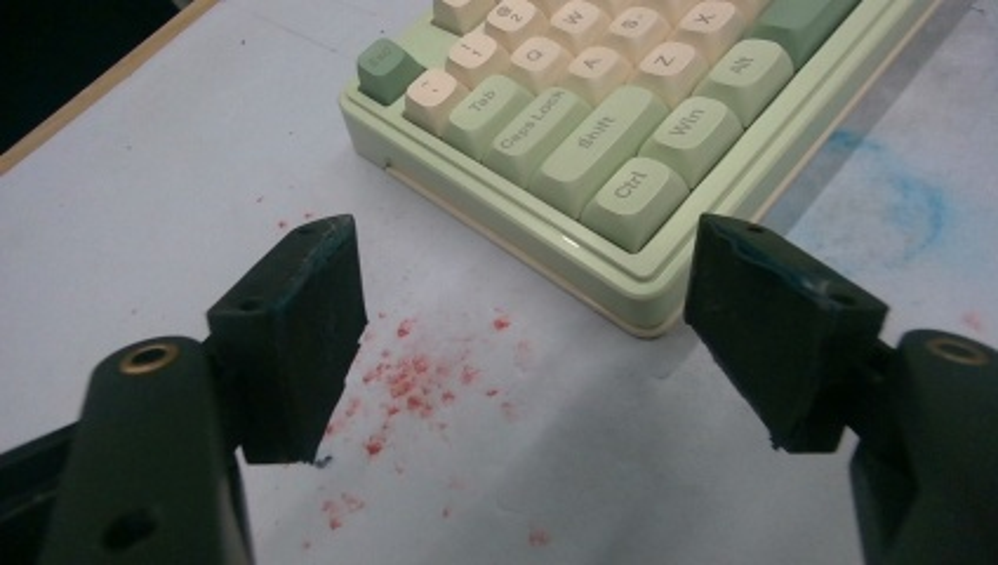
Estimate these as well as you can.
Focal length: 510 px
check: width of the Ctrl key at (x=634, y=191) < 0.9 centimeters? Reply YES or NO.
NO
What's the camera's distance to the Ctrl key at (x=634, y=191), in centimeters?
12.4 centimeters
